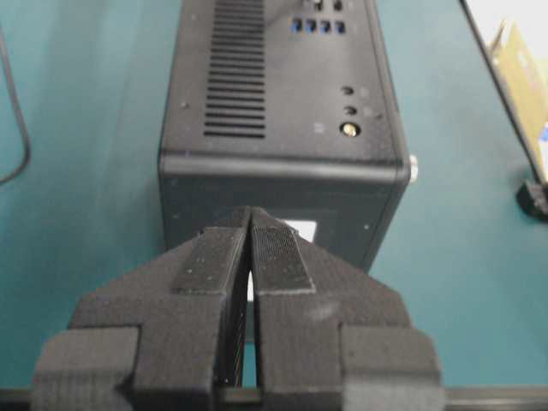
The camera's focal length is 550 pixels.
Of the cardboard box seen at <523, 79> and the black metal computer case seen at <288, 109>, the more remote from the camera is the cardboard box.
